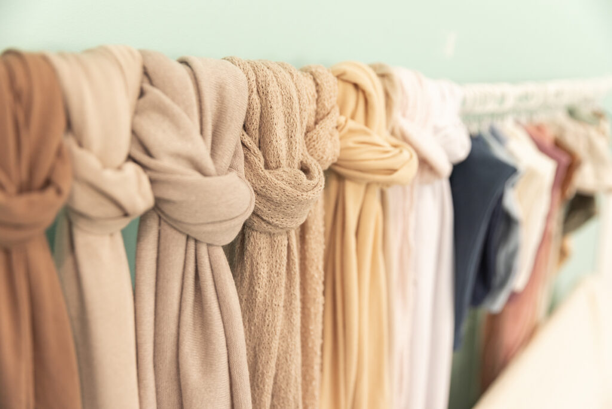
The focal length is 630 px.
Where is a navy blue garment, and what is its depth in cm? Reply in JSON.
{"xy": [474, 220], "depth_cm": 114.0}
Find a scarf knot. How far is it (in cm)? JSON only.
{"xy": [189, 145], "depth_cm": 73.4}
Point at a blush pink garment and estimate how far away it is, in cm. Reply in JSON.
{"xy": [531, 297], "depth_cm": 156.4}
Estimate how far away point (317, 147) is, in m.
0.858
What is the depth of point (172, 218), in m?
0.754
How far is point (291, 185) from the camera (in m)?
0.809
